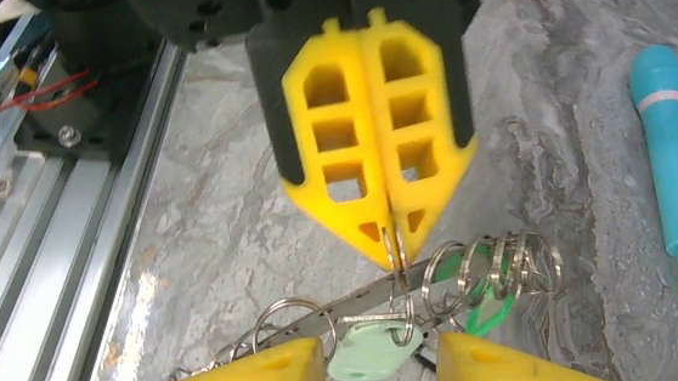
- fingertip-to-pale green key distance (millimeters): 45
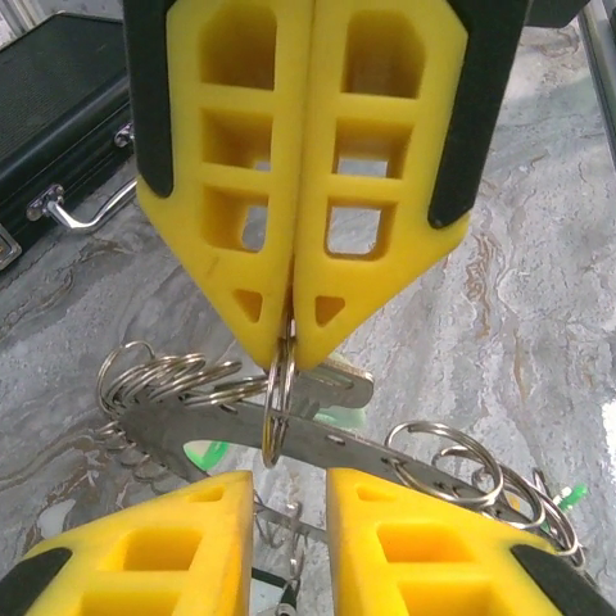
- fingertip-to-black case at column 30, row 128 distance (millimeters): 391
